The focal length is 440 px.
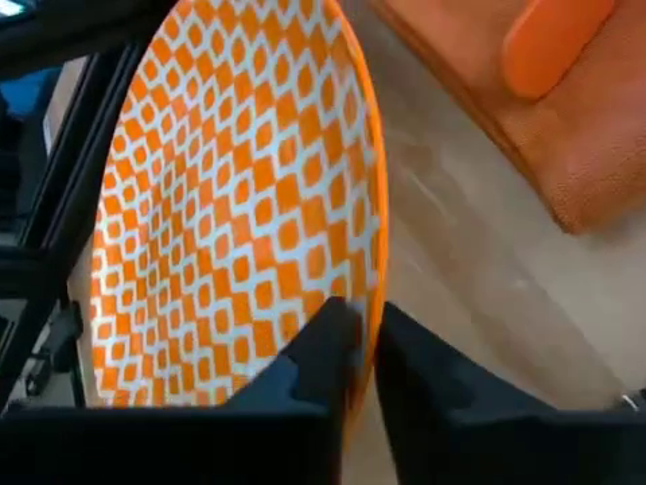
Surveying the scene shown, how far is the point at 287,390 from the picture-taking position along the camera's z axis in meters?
0.062

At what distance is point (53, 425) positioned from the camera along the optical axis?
33 millimetres

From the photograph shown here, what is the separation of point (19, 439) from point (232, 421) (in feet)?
0.055

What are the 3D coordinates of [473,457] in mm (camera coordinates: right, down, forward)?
(17, 25, 50)

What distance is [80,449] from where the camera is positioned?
1.34 inches

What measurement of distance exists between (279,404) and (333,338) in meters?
0.024

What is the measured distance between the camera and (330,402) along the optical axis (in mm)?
60

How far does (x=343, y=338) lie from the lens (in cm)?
8.2

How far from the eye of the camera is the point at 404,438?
74mm

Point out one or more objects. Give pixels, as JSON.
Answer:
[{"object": "plate", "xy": [228, 217]}]

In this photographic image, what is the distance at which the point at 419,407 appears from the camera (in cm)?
6.6

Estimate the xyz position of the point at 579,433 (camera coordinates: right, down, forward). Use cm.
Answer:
(2.0, 1.5, 3.4)

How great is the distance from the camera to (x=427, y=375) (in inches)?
2.63
